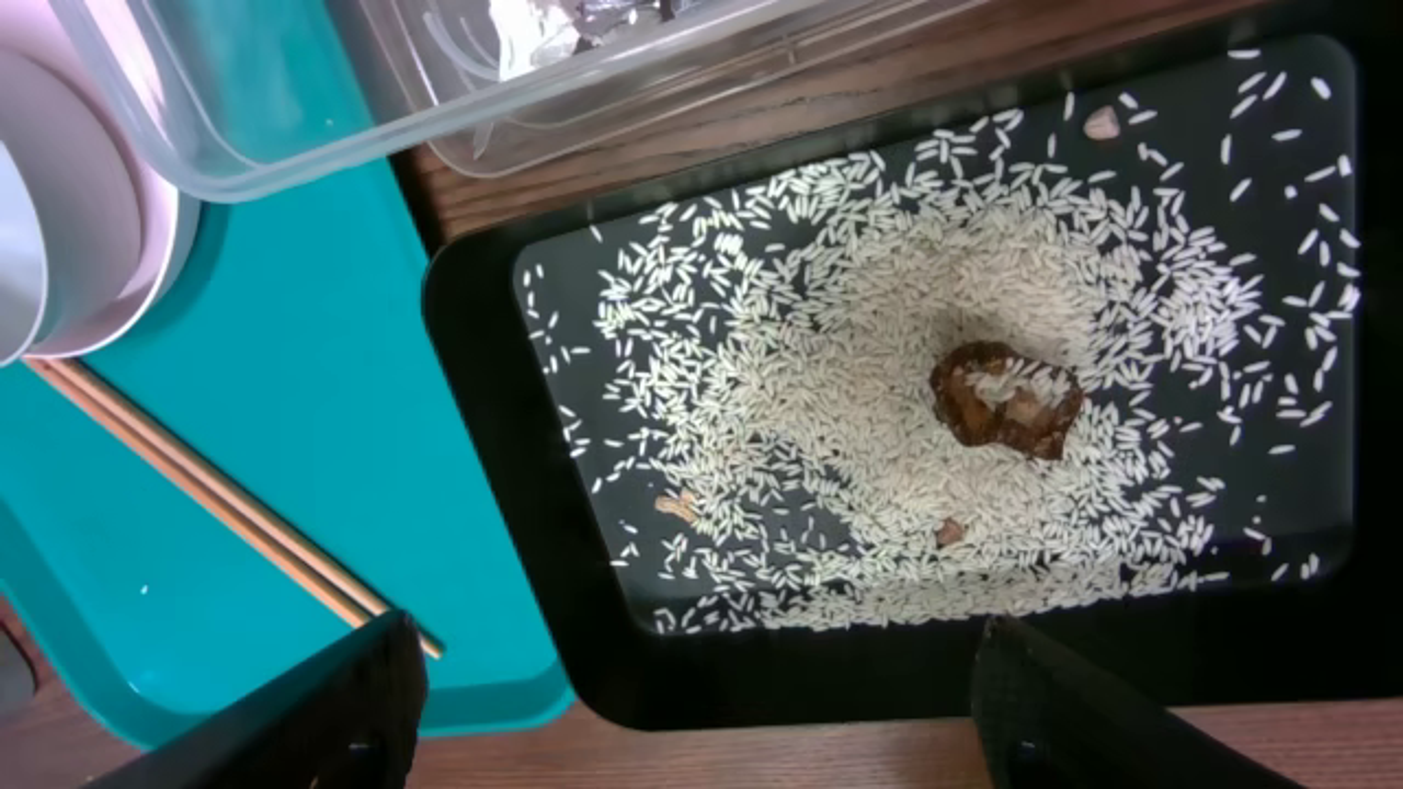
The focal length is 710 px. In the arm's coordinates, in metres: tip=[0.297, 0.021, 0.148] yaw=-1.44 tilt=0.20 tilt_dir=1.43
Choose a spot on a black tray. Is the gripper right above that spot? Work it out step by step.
Black tray: at (1268, 645)
Where the gripper would land: (787, 331)
Offset right in the image ≈ 0.158 m
Offset up in the image ≈ -0.089 m
Image right, in the arm's axes = (cos(yaw), sin(yaw)) = (cos(-1.44), sin(-1.44)) = (0.130, -0.991)
Image up, in the arm's axes = (-sin(yaw), cos(yaw)) = (0.991, 0.130)
Move = offset right × image right + offset up × image up = 0.158 × (0.130, -0.991) + (-0.089) × (0.991, 0.130) = (-0.068, -0.168) m
New position = tip + move = (0.297, 0.021) + (-0.068, -0.168) = (0.229, -0.147) m
Distance to move = √((-0.068)² + (-0.168)²) = 0.181 m
Lined up (within 0.02 m)? 0.181 ≥ 0.02, so no
